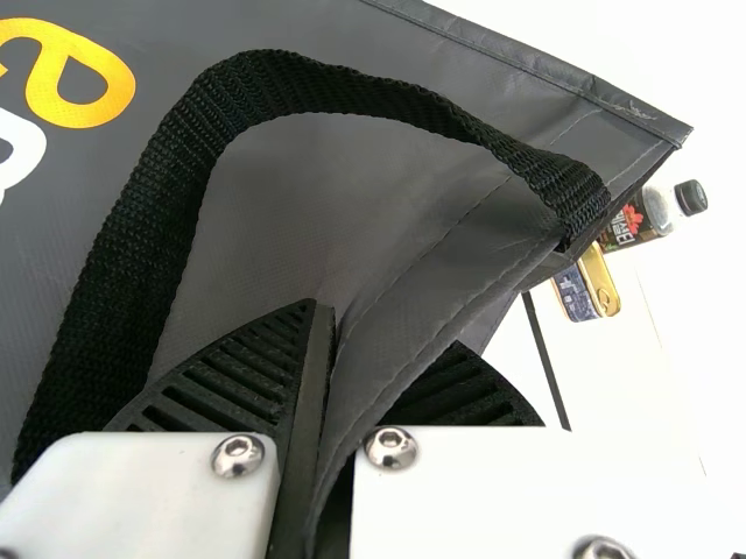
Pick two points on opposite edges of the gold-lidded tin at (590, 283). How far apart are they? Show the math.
Actual size ≈ 6.6 cm
Endpoints: (558, 296), (610, 276)
Apparent size = √((610 − 558)² + (296 − 276)²) = 56 px
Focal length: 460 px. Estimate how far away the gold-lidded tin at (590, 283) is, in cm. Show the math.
Depth = focal length × actual size / apparent size = 460 × 6.6 / 56 = 54.2 cm
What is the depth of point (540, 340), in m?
0.53
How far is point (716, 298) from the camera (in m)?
0.63
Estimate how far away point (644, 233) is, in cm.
52.7
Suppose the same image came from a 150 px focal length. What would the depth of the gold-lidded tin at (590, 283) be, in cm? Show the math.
Depth = focal length × actual size / apparent size = 150 × 6.6 / 56 = 17.7 cm
